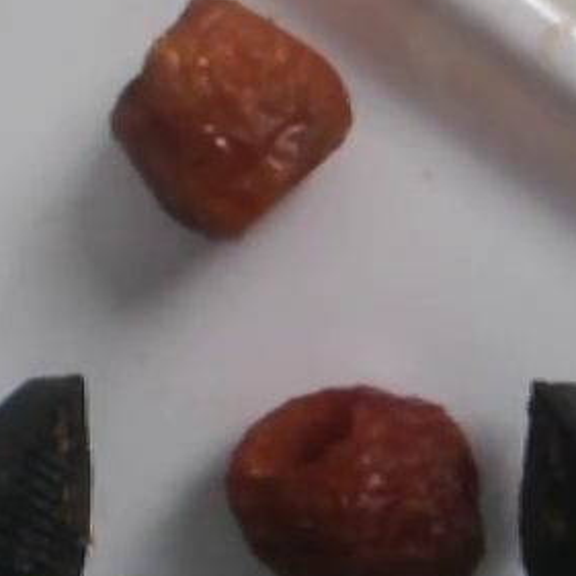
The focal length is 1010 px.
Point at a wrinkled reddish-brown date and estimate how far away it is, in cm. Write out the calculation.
Position in the image: (355, 480)
Edge pixels: (237, 521), (479, 485)
Span in the image = sqrt((479 - 237)^2 + (521 - 485)^2) = 245 px
Physical span: about 2.8 cm
Depth = focal length * physical span / span in the image = 1010 * 2.8 / 245 = 11.5 cm
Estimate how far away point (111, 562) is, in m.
0.130
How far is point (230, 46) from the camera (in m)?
0.102
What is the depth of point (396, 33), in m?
0.122
